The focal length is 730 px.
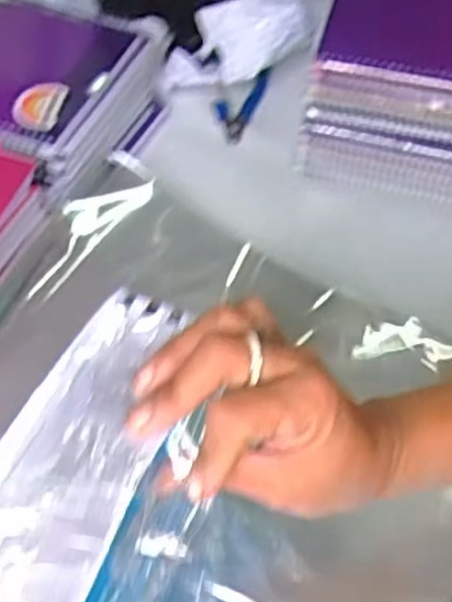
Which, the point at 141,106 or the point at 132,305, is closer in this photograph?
the point at 132,305

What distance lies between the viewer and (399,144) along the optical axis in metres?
0.592

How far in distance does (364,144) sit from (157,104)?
8.02 inches

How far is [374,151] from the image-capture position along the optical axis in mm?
604

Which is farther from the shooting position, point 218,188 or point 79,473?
point 218,188

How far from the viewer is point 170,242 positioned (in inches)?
22.45

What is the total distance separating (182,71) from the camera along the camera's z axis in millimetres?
683

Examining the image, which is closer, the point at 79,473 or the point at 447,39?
the point at 79,473

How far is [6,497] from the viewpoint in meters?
0.277

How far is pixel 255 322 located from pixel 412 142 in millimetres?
337

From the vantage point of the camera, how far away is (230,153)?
26.31 inches

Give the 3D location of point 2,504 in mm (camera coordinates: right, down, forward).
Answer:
(-85, 77, 276)

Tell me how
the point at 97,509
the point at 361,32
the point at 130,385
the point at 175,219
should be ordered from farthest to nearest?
the point at 361,32
the point at 175,219
the point at 130,385
the point at 97,509

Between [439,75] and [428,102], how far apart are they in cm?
2.5

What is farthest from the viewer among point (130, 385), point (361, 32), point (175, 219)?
point (361, 32)

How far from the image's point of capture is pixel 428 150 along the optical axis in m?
0.588

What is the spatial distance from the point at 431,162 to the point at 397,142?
0.033 metres

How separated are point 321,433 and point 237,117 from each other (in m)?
0.465

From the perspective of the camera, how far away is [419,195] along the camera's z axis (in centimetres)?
61.9

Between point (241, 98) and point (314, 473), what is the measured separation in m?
0.468

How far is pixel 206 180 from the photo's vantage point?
0.657 meters

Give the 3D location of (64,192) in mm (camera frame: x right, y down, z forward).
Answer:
(-124, -83, 577)

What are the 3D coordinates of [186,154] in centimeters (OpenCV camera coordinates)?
(-3.4, -12.8, 65.8)
